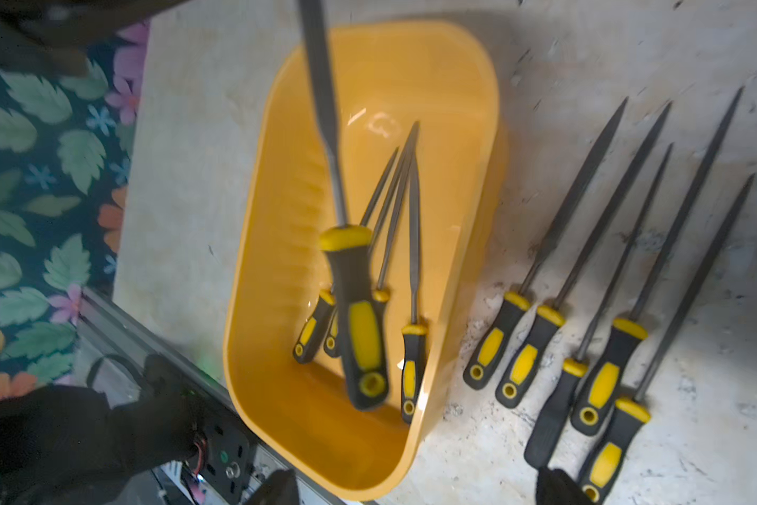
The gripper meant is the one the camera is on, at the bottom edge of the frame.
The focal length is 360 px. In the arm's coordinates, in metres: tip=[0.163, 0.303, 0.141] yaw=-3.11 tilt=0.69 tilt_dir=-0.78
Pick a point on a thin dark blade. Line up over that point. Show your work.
Thin dark blade: pixel (597, 152)
Where the gripper would land: (521, 389)
Gap right in the image ≈ 0.039 m
Gap up in the image ≈ 0.125 m
Image right, in the arm's axes = (cos(yaw), sin(yaw)) = (cos(-3.11), sin(-3.11)) = (-1.000, -0.032)
Image up, in the arm's axes = (-sin(yaw), cos(yaw)) = (0.032, -1.000)
Move = gap right × image right + gap up × image up = 0.039 × (-1.000, -0.032) + 0.125 × (0.032, -1.000) = (-0.035, -0.126) m
Target = tip + move = (0.163, 0.303) + (-0.035, -0.126) = (0.128, 0.177) m
Distance to move = √((-0.035)² + (-0.126)²) = 0.131 m
Already lined up (within 0.02 m)? 0.131 ≥ 0.02, so no
